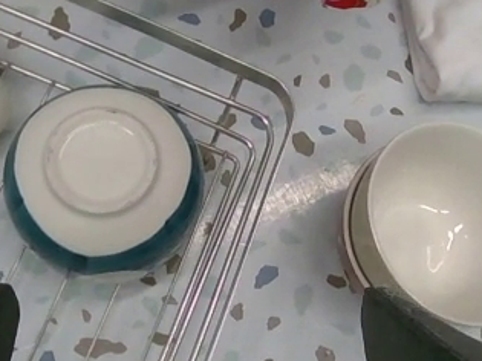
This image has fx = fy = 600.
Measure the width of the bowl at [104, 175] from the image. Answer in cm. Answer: approximately 10.4 cm
